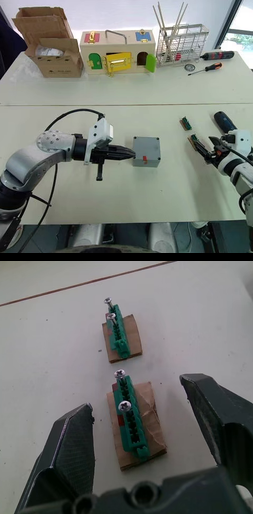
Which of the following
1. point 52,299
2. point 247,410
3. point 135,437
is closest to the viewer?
point 247,410

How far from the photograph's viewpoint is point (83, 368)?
0.144 meters

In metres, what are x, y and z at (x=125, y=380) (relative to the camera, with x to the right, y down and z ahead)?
(-0.001, -0.004, 0.111)

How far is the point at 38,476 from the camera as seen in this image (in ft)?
0.200

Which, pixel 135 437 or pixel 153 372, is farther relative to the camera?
pixel 153 372

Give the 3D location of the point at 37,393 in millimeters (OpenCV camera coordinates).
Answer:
(-61, 4, 139)

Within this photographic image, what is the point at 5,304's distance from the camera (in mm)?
221

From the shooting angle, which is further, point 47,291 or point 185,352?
point 47,291

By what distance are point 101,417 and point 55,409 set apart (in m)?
0.034

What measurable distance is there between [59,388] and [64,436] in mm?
71

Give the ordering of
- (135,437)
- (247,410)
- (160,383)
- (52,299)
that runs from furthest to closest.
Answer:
(52,299) > (160,383) > (135,437) > (247,410)

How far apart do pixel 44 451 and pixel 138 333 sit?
11.2cm

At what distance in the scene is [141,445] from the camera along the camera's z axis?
96mm

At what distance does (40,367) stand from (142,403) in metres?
0.086

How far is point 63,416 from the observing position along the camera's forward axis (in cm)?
8.6

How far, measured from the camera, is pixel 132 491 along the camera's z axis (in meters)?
0.060

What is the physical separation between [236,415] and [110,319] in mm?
109

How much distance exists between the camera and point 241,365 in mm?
134

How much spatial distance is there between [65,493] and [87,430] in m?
0.035

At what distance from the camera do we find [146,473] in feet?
0.333

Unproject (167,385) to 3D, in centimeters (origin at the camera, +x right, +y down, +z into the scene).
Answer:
(2.6, -0.1, 13.0)

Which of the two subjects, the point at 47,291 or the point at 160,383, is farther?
the point at 47,291

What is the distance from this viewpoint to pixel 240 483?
0.067 meters
